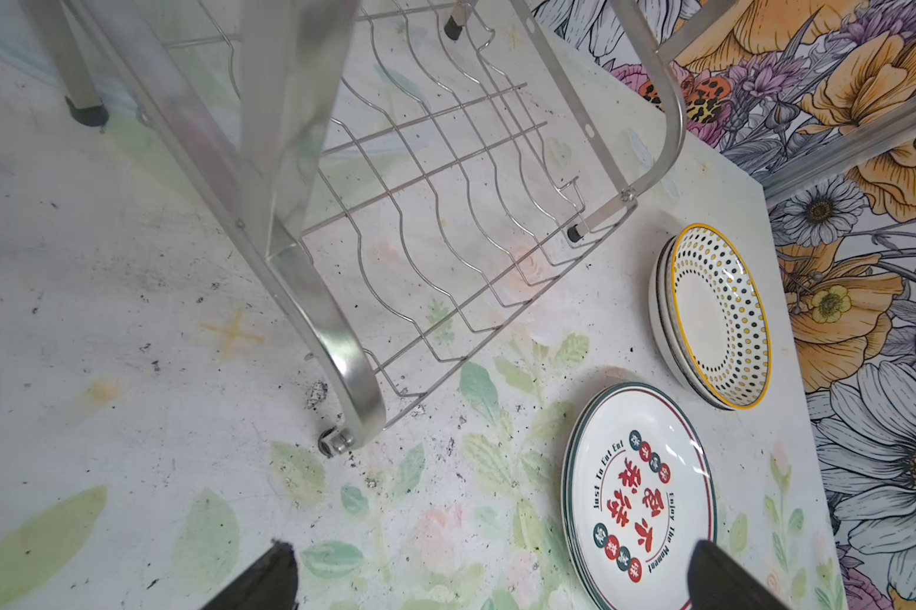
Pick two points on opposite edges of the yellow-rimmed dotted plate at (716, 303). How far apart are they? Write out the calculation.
Actual span ≈ 20.6 cm
Edge pixels: (692, 225), (746, 408)
Span in the image = √((746 - 692)² + (408 - 225)²) = 191 px
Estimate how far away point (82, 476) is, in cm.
19.1
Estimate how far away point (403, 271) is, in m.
0.308
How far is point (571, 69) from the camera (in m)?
0.500
